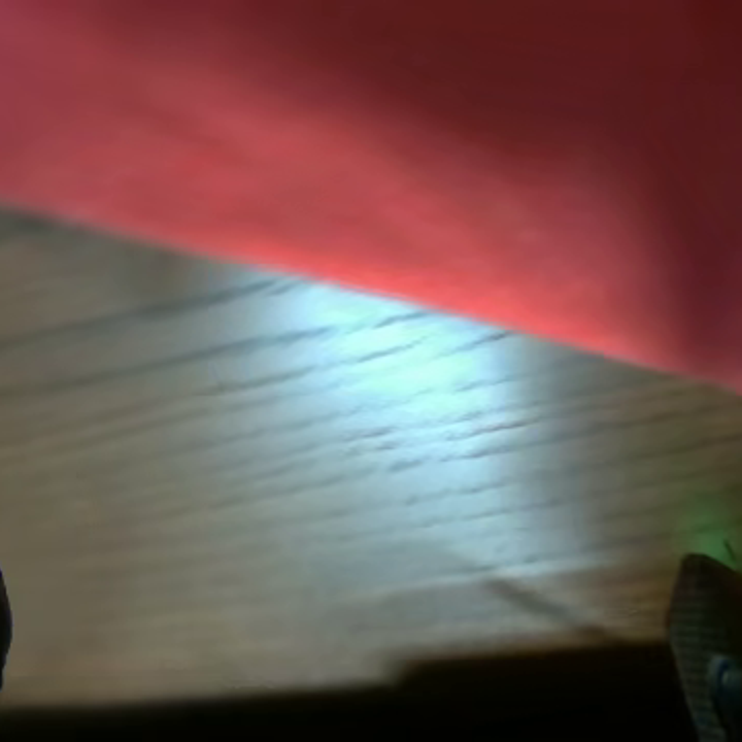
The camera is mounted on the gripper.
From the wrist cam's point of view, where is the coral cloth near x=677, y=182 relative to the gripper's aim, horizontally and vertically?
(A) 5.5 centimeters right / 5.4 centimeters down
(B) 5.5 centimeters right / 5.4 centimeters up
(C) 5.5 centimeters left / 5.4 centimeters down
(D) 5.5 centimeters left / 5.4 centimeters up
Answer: (B) 5.5 centimeters right / 5.4 centimeters up
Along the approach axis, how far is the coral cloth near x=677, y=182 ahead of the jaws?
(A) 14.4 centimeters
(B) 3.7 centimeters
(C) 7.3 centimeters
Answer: (B) 3.7 centimeters
